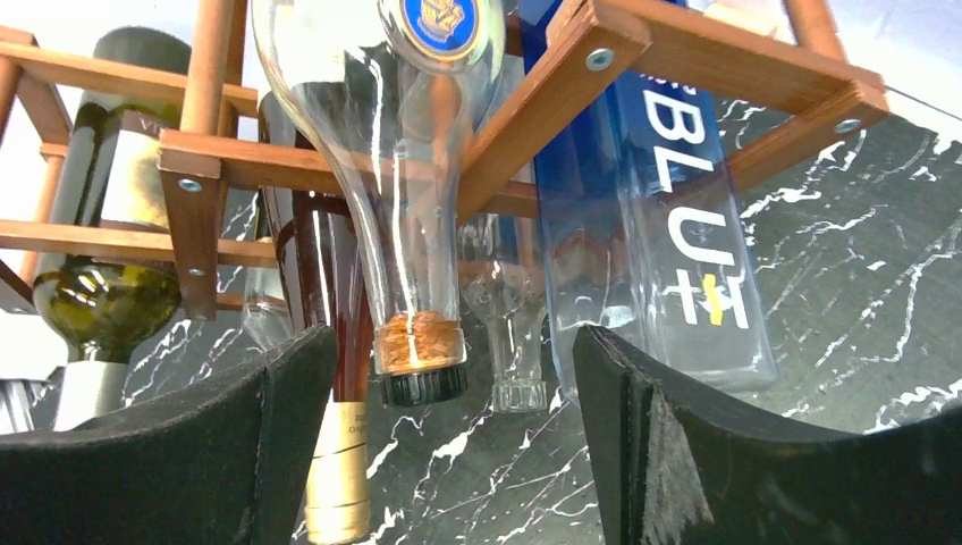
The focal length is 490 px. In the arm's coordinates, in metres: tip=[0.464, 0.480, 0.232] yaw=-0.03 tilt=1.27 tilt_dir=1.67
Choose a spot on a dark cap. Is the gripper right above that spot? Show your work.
Dark cap: pixel (439, 385)
Where the gripper would land: (462, 339)
Offset right in the image ≈ -0.008 m
Offset up in the image ≈ -0.013 m
Image right, in the arm's axes = (cos(yaw), sin(yaw)) = (cos(-0.03), sin(-0.03)) = (1.000, -0.030)
Image up, in the arm's axes = (-sin(yaw), cos(yaw)) = (0.030, 1.000)
Move = offset right · image right + offset up · image up = -0.008 · (1.000, -0.030) + (-0.013) · (0.030, 1.000) = (-0.008, -0.013) m
Target = tip + move = (0.464, 0.480) + (-0.008, -0.013) = (0.456, 0.467) m
Distance to move = √((-0.008)² + (-0.013)²) = 0.015 m
Lined up (within 0.02 m)? 0.015 < 0.02, so yes
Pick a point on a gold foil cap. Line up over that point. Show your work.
Gold foil cap: pixel (338, 500)
Where the gripper would land: (462, 339)
Offset right in the image ≈ -0.089 m
Offset up in the image ≈ -0.051 m
Image right, in the arm's axes = (cos(yaw), sin(yaw)) = (cos(-0.03), sin(-0.03)) = (1.000, -0.030)
Image up, in the arm's axes = (-sin(yaw), cos(yaw)) = (0.030, 1.000)
Move = offset right · image right + offset up · image up = -0.089 · (1.000, -0.030) + (-0.051) · (0.030, 1.000) = (-0.091, -0.048) m
Target = tip + move = (0.464, 0.480) + (-0.091, -0.048) = (0.373, 0.432) m
Distance to move = √((-0.091)² + (-0.048)²) = 0.103 m
Lined up before the move (within 0.02 m)? 0.103 ≥ 0.02, so no
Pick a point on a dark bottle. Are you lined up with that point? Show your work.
Dark bottle: pixel (104, 300)
Where the gripper would land: (462, 339)
Offset right in the image ≈ -0.237 m
Offset up in the image ≈ 0.054 m
Image right, in the arm's axes = (cos(yaw), sin(yaw)) = (cos(-0.03), sin(-0.03)) = (1.000, -0.030)
Image up, in the arm's axes = (-sin(yaw), cos(yaw)) = (0.030, 1.000)
Move = offset right · image right + offset up · image up = -0.237 · (1.000, -0.030) + 0.054 · (0.030, 1.000) = (-0.235, 0.061) m
Target = tip + move = (0.464, 0.480) + (-0.235, 0.061) = (0.229, 0.541) m
Distance to move = √((-0.235)² + 0.061²) = 0.243 m
Lined up (within 0.02 m)? 0.243 ≥ 0.02, so no
